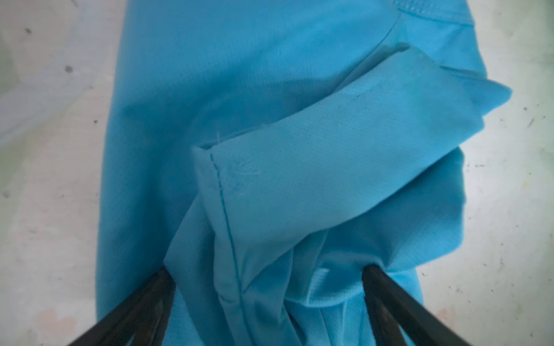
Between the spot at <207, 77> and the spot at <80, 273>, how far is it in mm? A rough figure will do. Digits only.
107
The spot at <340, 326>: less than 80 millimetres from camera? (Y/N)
N
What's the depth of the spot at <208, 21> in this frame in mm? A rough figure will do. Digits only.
88
